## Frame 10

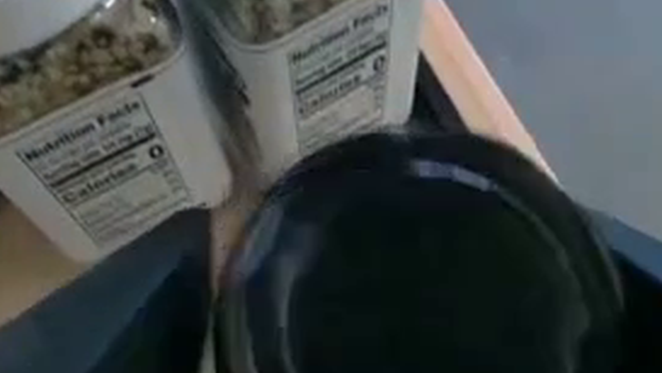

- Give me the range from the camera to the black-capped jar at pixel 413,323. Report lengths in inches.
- Roughly 3.2 in.
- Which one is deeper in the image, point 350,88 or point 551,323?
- Point 350,88.
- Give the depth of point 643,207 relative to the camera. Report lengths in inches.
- Roughly 43.4 in.
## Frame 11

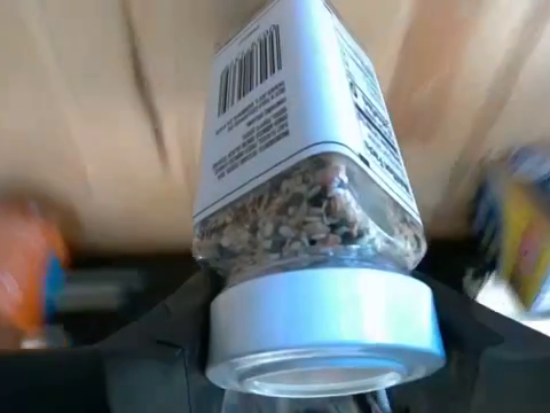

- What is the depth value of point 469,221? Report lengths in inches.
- Roughly 8.4 in.
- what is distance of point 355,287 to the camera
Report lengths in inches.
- Roughly 2.4 in.
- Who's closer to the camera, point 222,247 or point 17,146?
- Point 222,247.
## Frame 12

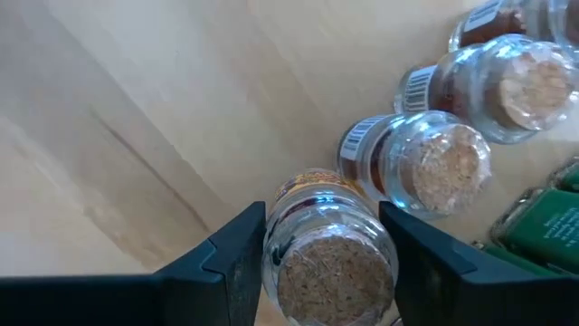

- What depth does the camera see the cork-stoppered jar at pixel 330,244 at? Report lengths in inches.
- Roughly 2.7 in.
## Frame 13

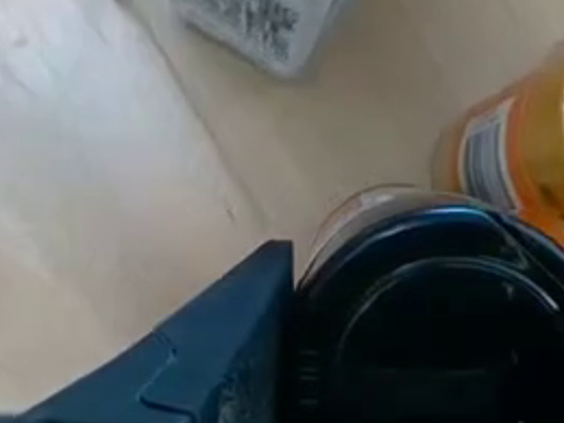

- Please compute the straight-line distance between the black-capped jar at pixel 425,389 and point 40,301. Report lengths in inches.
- Roughly 7.1 in.
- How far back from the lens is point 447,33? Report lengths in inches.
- Roughly 8.1 in.
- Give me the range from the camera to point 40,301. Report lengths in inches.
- Roughly 9.5 in.
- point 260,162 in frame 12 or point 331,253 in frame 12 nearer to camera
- Point 331,253 in frame 12.
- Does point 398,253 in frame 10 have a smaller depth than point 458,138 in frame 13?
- Yep.
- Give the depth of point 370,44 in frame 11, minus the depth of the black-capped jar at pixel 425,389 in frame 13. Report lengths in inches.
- 2.1 in.
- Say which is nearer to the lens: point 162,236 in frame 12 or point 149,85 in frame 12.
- Point 149,85 in frame 12.
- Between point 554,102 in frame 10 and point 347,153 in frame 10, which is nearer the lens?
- Point 347,153 in frame 10.
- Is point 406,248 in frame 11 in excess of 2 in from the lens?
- Yep.
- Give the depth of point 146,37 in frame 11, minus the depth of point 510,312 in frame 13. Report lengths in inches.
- 1.8 in.
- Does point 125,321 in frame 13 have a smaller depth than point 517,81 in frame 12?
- Nope.
